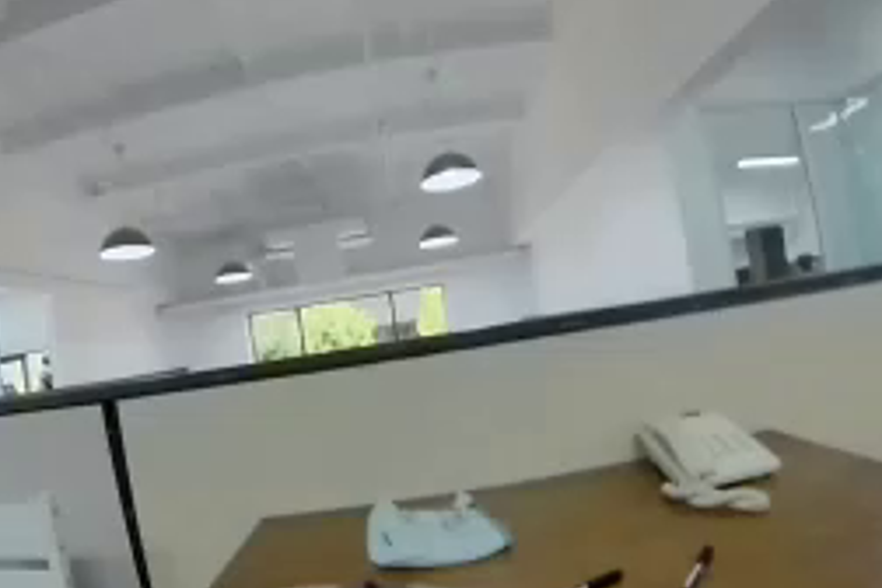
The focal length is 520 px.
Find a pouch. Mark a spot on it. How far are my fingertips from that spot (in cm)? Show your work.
Where the fingertips would meet: pixel (353, 569), depth ~ 10.7 cm
Pouch: pixel (442, 533), depth ~ 66.7 cm
Ahead = object depth - fingertip depth = 66.7 - 10.7 = 56.0 cm
Right of the fingertips ~ 8.2 cm
Down from the fingertips ~ 22.8 cm
Distance = sqrt(ahead**2 + right**2 + down**2) = sqrt(56.0**2 + 8.2**2 + 22.8**2) = 61.0 cm
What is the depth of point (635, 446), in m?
0.909
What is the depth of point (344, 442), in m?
0.932
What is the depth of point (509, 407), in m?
0.923
